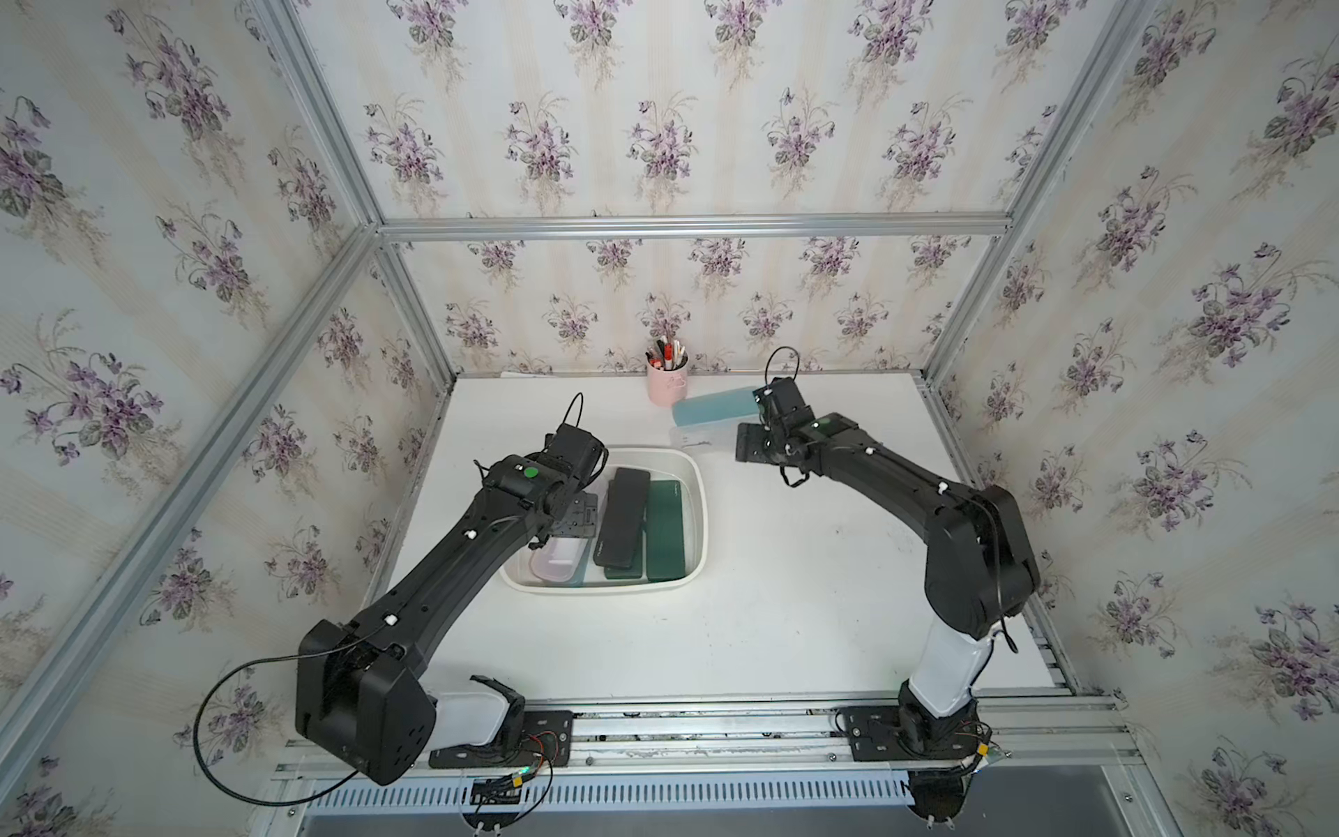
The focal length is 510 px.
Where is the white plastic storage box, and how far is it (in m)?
(653, 510), 0.974 m
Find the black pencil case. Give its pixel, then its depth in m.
(621, 520), 0.928 m
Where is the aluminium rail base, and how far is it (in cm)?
(631, 757), 73.4 cm
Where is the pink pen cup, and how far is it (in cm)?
(665, 387), 111.6 cm
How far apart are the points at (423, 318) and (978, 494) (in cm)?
108.2
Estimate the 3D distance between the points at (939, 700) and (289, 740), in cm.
90.4
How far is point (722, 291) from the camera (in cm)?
111.1
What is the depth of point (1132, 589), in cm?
76.0
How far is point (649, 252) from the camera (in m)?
1.034
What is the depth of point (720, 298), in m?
1.126
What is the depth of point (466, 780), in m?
0.717
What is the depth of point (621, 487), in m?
0.994
